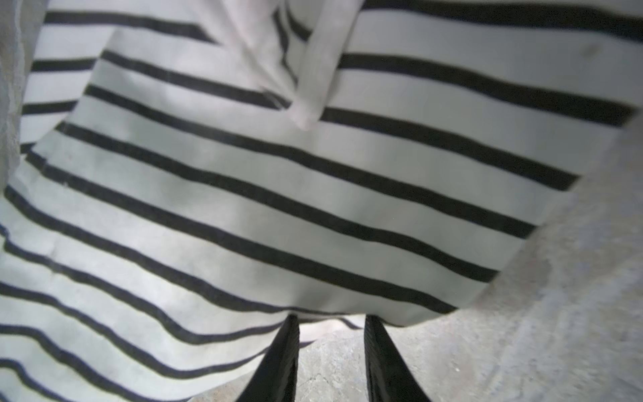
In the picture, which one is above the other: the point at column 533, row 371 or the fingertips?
the fingertips

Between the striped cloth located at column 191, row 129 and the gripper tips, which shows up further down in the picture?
the gripper tips

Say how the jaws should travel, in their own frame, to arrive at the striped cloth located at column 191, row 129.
left 5.0 centimetres; up 7.1 centimetres; forward 2.5 centimetres

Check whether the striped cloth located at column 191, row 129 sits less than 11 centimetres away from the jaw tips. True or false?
true

